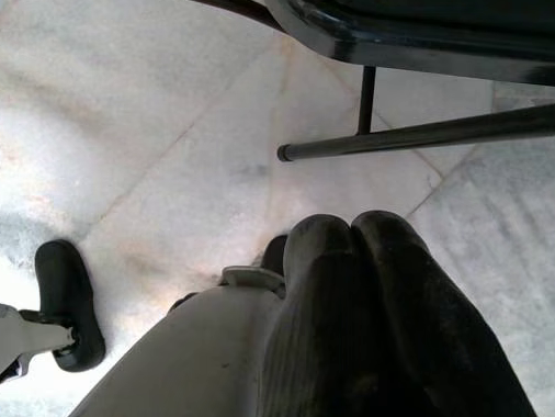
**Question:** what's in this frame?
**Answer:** Black robot fingers and a pale gripper part over a light marble-look tiled floor, with part of a black metal-legged piece of furniture at the top right.

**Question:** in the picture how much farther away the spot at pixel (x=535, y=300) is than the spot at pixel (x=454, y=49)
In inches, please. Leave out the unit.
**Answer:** 16.6

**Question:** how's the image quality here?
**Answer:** Bright on the left, slightly soft and grainy

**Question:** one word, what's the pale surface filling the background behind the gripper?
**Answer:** Floor

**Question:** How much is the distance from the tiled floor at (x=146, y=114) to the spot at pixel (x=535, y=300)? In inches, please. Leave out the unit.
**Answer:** 24.0

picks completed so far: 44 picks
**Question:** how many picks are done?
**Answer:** 44 picks have been completed so far.

